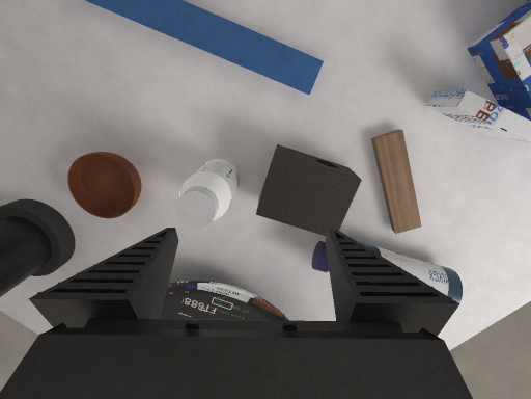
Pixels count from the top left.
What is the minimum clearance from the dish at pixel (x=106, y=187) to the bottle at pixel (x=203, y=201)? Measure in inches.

About 2.4 inches

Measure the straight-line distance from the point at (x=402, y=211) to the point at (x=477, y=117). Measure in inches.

About 4.1 inches

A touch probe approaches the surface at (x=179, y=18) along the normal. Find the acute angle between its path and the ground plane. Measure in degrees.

About 90 deg

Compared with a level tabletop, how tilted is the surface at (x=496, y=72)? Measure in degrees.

About 90 deg

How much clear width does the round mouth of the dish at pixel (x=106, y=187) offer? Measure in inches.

About 2.6 inches

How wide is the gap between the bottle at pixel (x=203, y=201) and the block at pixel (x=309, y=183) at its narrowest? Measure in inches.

About 1.0 inches

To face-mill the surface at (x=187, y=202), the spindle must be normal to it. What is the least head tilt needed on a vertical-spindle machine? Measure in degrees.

About 0 deg

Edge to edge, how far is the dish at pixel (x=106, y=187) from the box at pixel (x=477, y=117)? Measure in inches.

About 11.4 inches

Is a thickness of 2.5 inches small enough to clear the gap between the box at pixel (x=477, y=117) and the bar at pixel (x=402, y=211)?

No

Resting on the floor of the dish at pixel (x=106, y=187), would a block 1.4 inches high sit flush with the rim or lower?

No

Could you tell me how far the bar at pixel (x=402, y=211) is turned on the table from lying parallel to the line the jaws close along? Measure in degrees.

About 71 deg

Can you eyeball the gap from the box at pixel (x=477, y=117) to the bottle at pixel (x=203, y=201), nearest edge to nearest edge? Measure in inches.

About 7.5 inches

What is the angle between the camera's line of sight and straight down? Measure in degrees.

About 20 deg

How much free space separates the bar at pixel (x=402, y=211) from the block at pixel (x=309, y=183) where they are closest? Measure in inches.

About 1.1 inches

